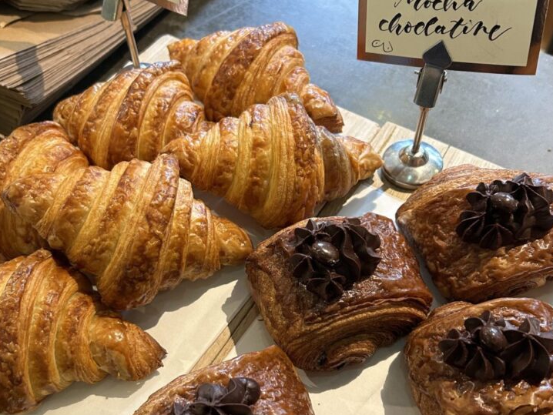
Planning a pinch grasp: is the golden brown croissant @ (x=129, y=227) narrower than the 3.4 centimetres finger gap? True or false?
false
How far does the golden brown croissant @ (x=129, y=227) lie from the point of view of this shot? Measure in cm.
46.3 centimetres or so.
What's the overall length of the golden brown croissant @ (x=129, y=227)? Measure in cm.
About 13.3 centimetres, I think.
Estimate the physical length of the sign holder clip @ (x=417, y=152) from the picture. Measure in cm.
Roughly 10.0 centimetres.
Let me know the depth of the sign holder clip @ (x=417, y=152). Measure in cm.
That's 57.7 centimetres.
